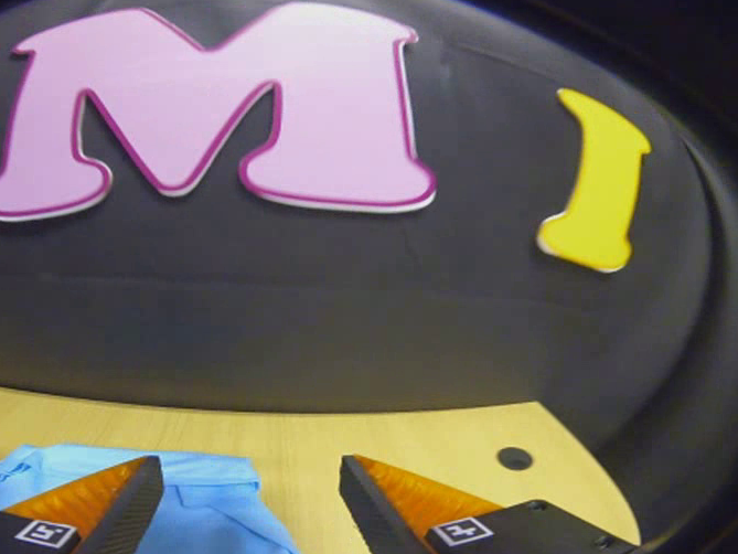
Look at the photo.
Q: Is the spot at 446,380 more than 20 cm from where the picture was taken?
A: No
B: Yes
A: B
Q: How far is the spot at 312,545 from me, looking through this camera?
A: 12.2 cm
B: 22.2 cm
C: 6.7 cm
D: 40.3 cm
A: B
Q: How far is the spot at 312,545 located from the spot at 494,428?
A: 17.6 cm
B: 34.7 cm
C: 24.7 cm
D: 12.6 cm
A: B
